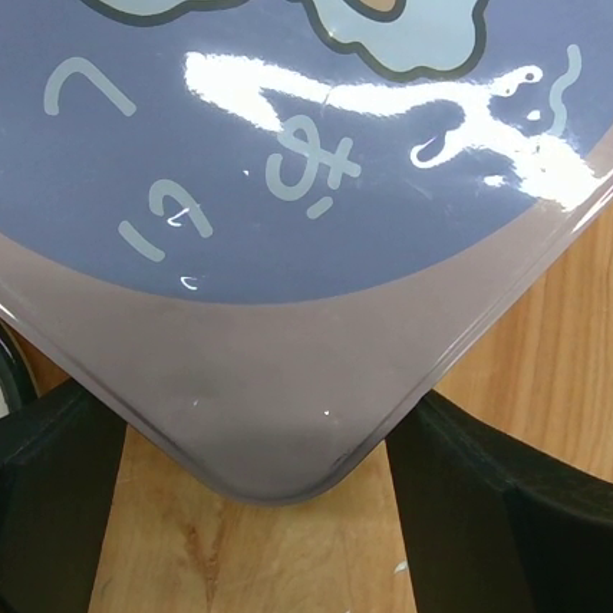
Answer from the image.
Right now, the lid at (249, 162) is 58 mm from the gripper tips.
